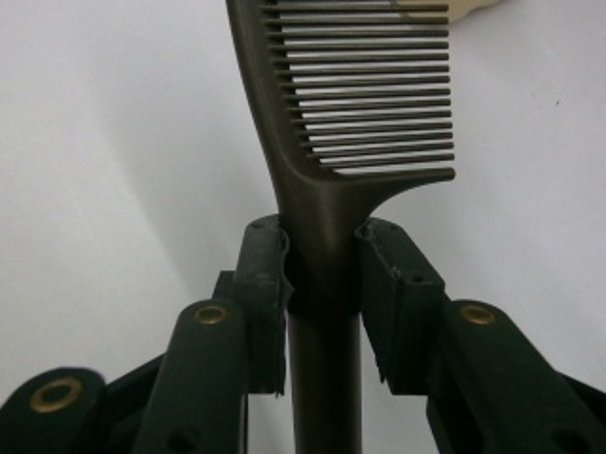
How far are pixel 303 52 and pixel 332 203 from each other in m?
0.033

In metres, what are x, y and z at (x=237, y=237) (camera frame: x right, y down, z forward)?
(-0.028, 0.004, 0.177)

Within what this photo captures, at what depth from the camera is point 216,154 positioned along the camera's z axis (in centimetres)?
18.5

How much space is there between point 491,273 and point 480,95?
0.086 metres

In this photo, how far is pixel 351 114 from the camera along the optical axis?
0.300 feet

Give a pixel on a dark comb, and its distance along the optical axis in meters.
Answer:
[351, 104], 0.091 meters

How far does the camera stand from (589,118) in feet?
0.667

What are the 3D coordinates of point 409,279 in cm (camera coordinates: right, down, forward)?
(1.9, 0.9, 7.3)

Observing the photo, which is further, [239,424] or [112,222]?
[112,222]

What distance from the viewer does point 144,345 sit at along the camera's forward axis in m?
0.164

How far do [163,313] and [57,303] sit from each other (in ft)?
0.144

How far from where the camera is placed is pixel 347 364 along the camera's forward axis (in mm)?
95

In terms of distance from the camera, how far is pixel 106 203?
0.176 m

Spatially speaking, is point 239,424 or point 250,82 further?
point 250,82

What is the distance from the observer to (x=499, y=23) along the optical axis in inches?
8.34

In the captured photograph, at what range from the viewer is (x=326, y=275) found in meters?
0.092

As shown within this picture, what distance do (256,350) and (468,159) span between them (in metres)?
0.157
